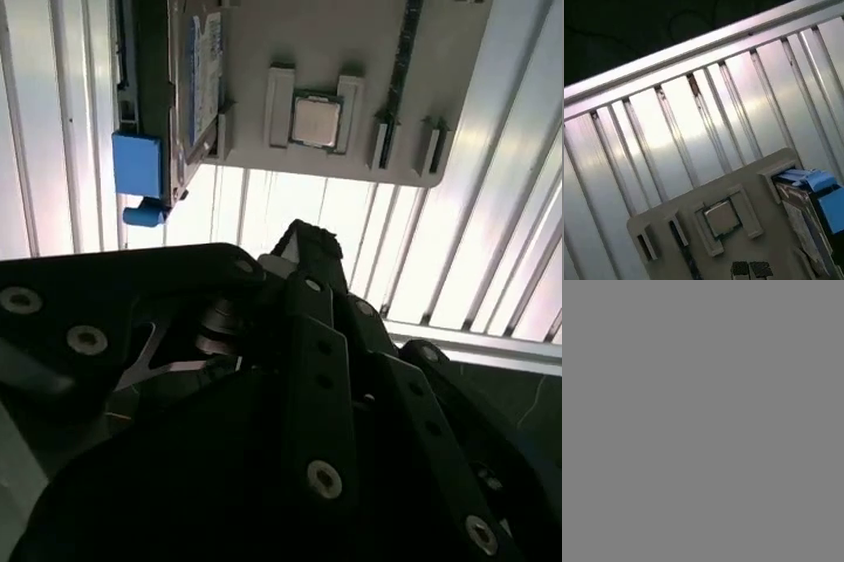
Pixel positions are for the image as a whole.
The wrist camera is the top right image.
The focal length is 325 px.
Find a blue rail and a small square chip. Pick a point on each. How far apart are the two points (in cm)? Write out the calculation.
Blue rail: at (834, 204), depth ≈ 21.8 cm
Small square chip: at (719, 217), depth ≈ 35.6 cm
Gap in the image plane ≈ 9.0 cm
Depth gap = 35.6 − 21.8 = 13.8 cm
Distance = √(gap in the image plane² + depth gap²) = √(9.0² + 13.8²) = 16.5 cm
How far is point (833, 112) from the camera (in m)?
0.385
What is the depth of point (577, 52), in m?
1.209
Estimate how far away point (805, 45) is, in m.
0.386
